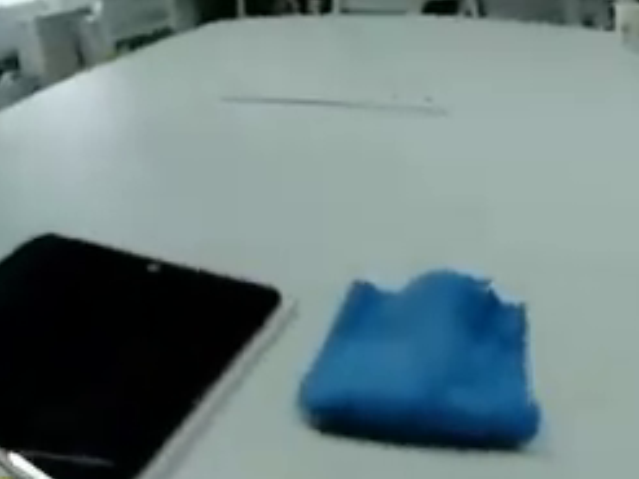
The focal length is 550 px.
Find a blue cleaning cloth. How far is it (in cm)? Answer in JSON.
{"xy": [422, 366], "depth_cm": 22.0}
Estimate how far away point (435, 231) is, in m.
0.345
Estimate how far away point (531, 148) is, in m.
0.444
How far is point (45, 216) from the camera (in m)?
0.434
